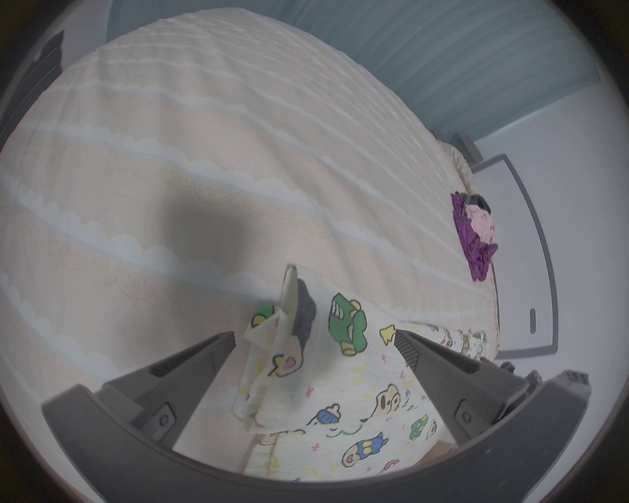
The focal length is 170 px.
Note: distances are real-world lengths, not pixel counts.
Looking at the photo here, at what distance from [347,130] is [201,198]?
0.241m

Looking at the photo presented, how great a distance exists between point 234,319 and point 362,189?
197mm

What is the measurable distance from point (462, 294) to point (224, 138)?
0.545 meters

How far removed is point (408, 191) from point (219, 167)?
1.011 feet

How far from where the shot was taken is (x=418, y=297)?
217 mm

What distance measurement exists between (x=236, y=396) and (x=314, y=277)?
0.102 meters

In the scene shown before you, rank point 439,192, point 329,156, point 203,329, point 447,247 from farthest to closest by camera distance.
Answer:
point 439,192 > point 447,247 > point 329,156 > point 203,329

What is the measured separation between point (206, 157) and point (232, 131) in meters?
0.041

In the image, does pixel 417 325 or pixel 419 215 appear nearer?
pixel 417 325

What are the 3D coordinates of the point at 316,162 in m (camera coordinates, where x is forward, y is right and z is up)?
(0.173, 0.003, 0.097)

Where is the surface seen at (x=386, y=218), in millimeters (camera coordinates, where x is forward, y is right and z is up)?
(218, 99, 46)

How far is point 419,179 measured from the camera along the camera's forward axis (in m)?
0.353

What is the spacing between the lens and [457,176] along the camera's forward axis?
78.9 cm

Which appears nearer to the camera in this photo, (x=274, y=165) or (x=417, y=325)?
(x=274, y=165)

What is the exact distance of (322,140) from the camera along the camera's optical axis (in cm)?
19.3

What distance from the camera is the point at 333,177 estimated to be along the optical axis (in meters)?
0.180

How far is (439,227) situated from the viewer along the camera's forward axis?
33.6 centimetres

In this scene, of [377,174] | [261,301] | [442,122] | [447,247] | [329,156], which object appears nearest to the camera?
[261,301]

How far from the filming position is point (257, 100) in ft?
0.513

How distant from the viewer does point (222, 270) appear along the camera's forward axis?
10.3cm

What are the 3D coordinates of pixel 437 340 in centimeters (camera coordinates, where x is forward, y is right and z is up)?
(21.4, 19.5, -13.9)

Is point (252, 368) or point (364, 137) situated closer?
point (252, 368)

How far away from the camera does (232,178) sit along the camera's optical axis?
12.1 cm
